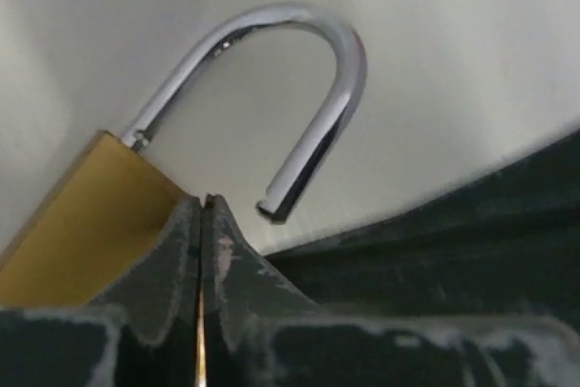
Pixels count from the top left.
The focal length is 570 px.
To stop the shackle located at 310,18 from being pushed sideways into the brass padlock located at 92,230, which side of the shackle located at 310,18 should a stopper go on, right or left, as the camera sees it? Answer: left
If this photo were rotated 90 degrees counterclockwise, would the brass padlock located at 92,230 end up above or below the shackle located at 310,18? Answer: below
